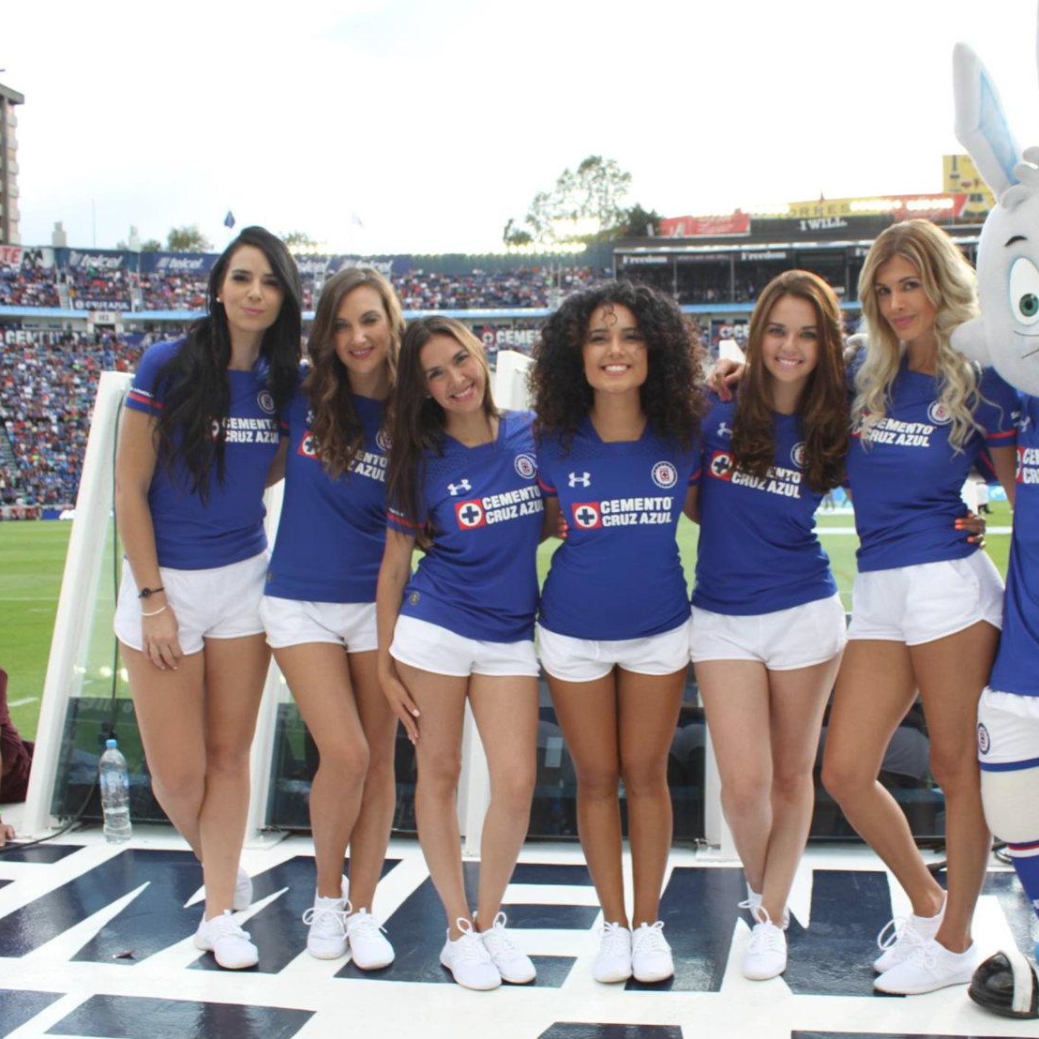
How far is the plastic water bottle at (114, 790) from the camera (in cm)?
408.6
